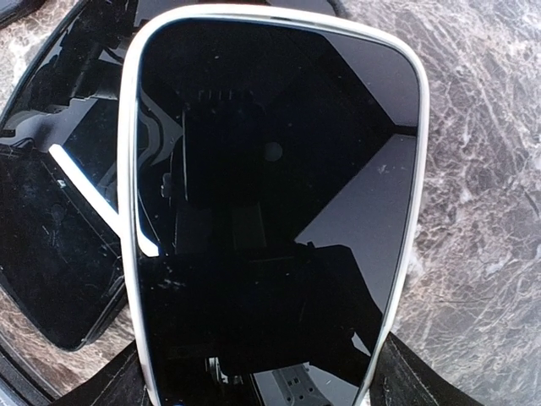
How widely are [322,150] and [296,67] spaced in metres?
0.02

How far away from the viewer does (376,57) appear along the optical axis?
0.205ft

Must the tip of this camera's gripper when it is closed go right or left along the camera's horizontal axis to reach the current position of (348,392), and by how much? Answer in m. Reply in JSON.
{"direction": "right", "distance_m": 0.030}

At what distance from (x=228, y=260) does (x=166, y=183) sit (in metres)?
0.02

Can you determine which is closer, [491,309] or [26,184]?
[26,184]

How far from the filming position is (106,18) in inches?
2.62

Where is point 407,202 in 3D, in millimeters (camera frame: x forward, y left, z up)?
(71, -39, 0)

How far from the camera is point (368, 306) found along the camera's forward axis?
0.08 m

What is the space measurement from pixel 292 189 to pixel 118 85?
0.183 feet

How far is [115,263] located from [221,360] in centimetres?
4.2

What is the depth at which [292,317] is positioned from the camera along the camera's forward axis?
0.07m

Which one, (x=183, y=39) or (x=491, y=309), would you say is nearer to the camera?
(x=183, y=39)

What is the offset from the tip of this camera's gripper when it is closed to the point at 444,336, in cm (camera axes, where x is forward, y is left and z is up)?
(0.2, -7.5, -0.3)

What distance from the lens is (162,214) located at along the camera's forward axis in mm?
65

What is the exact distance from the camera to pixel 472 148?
8.4 cm

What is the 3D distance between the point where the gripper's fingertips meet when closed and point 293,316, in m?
0.03

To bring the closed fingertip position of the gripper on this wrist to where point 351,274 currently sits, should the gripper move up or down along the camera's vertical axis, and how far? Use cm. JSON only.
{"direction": "up", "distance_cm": 3.3}

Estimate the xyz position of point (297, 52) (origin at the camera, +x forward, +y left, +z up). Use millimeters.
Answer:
(61, -8, 35)

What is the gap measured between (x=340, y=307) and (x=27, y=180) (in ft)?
0.34

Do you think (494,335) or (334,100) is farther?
(494,335)

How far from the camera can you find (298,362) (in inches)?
3.11

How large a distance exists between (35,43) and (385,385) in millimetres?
182

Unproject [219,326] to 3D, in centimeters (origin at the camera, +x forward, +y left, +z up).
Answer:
(7.3, 1.2, -3.3)

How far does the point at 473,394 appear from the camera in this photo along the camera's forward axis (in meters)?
0.10

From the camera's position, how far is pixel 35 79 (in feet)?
0.22
